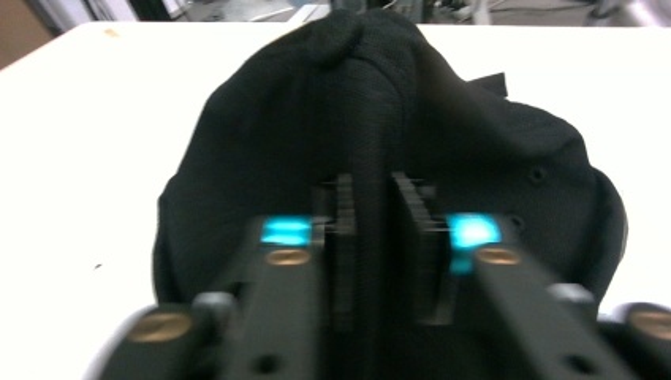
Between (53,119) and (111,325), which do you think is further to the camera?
(53,119)

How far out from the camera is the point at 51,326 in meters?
0.163

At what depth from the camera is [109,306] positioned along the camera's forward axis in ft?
0.547

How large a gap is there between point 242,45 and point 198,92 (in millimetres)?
83

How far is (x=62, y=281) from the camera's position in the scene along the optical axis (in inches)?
7.11

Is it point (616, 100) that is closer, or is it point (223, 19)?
point (616, 100)

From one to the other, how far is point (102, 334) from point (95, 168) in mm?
132

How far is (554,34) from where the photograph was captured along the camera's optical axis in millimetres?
273

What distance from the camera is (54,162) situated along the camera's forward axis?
253 mm

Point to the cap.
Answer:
[372,102]

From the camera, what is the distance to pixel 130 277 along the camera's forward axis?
176mm

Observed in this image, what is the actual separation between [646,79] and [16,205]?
1.377ft

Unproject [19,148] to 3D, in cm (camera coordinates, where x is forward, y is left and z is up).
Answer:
(27.4, 25.3, 3.3)

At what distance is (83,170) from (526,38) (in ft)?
1.150

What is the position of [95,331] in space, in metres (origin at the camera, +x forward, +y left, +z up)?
(0.159, 0.111, -0.066)

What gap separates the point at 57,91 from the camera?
0.333 m

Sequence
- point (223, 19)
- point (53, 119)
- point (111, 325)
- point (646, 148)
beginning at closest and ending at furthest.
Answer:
point (111, 325), point (646, 148), point (53, 119), point (223, 19)

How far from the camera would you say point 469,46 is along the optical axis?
277 mm
